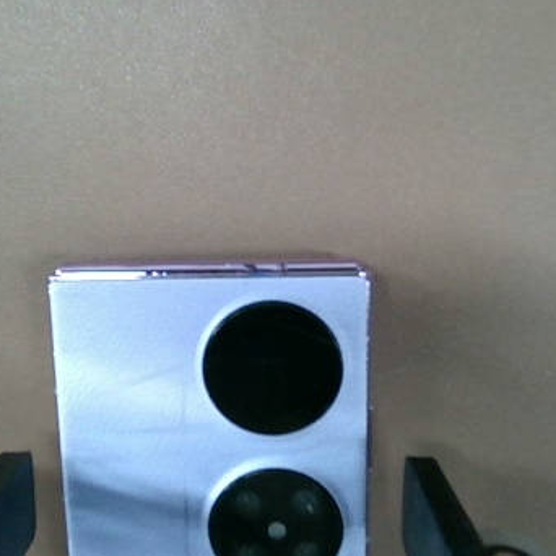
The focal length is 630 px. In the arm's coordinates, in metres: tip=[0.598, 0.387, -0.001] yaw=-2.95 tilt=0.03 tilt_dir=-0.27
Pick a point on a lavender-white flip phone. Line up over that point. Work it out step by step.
Lavender-white flip phone: at (210, 431)
Spot straight below the gripper: (224, 472)
Offset right in the picture ≈ -0.002 m
Offset up in the picture ≈ 0.015 m
Picture right, in the arm's axes = (cos(yaw), sin(yaw)) = (cos(-2.95), sin(-2.95)) = (-0.982, -0.190)
Picture up, in the arm's axes = (-sin(yaw), cos(yaw)) = (0.190, -0.982)
Move = offset right × picture right + offset up × picture up = -0.002 × (-0.982, -0.190) + 0.015 × (0.190, -0.982) = (0.005, -0.014) m
New position = tip + move = (0.598, 0.387) + (0.005, -0.014) = (0.603, 0.373) m
Length of the move = √(0.005² + (-0.014)²) = 0.015 m
Lined up to begin with (within 0.02 m)? 0.015 < 0.02, so yes
